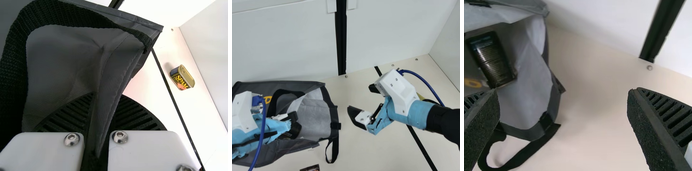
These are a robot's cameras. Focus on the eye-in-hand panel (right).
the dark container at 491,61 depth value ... 39.2 cm
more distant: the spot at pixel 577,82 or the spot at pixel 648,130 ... the spot at pixel 577,82
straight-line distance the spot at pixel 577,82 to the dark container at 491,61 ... 19.6 cm
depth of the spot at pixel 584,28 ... 50.9 cm
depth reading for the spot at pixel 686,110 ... 8.4 cm
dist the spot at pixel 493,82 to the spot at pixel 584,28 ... 27.0 cm
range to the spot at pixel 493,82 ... 40.7 cm
